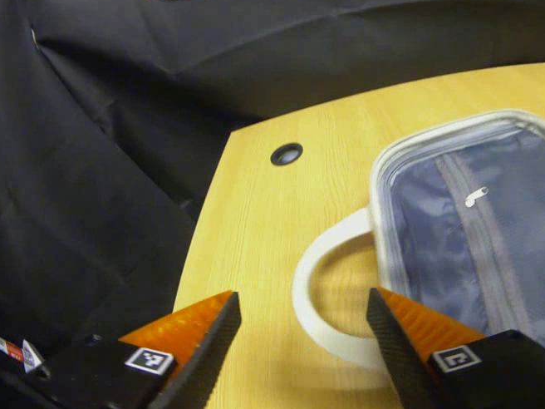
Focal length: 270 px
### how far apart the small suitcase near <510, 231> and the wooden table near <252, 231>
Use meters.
0.274 meters.

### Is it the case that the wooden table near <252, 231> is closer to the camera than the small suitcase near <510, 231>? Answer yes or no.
No.

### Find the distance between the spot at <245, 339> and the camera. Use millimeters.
228 millimeters.

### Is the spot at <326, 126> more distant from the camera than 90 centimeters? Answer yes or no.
No.

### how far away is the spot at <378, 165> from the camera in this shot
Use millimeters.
214 millimeters.

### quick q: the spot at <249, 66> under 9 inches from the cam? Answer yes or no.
No.

